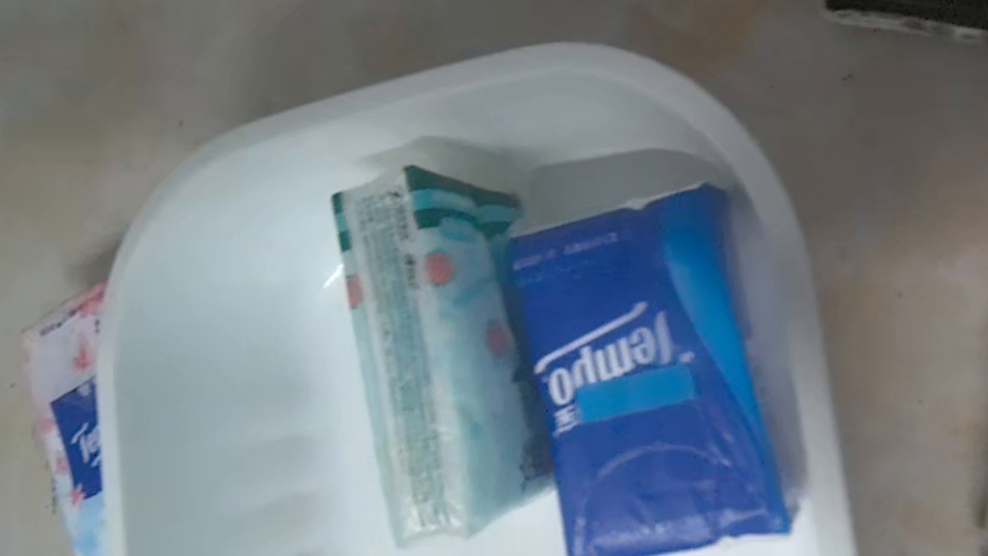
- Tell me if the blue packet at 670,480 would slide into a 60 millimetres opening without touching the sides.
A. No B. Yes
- B.
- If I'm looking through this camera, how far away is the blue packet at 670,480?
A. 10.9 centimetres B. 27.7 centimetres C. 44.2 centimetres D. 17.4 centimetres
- D.
